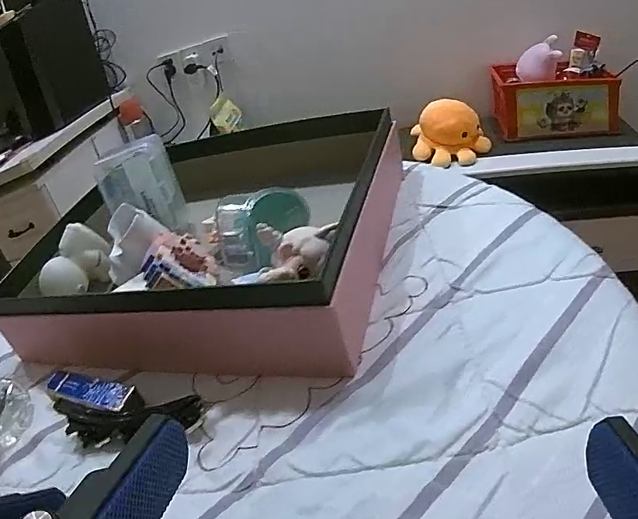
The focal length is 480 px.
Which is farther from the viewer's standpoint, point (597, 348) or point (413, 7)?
point (413, 7)

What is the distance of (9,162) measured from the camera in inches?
42.39

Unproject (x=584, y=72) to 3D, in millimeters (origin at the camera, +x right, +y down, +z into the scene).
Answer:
(683, -510, 1058)

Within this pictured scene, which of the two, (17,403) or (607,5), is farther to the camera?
(607,5)

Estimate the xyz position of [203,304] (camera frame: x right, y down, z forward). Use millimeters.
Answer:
(-57, 22, 231)

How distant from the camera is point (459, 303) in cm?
25.2

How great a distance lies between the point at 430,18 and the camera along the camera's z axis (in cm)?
118.7

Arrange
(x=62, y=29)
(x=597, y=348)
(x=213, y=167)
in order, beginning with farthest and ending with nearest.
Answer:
(x=62, y=29), (x=213, y=167), (x=597, y=348)

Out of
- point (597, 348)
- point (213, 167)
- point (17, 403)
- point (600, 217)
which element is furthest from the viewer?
point (600, 217)

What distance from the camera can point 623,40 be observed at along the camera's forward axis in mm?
1088

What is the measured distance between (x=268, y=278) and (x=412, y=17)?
3.957ft

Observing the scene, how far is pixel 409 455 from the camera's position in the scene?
7.26 inches

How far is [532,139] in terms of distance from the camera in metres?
1.116

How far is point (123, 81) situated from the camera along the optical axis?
1.426 m

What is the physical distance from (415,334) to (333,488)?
9.4 centimetres

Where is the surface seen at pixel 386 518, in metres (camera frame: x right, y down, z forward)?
(0.024, 0.099, 0.163)

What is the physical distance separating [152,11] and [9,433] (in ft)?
4.548

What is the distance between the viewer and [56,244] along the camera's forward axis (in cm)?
37.9

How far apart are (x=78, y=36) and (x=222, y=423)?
4.649ft

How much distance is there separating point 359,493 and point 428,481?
0.093 feet

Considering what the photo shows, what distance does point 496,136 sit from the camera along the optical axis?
1.173 metres

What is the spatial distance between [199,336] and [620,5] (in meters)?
1.433

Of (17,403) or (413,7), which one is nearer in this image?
(17,403)
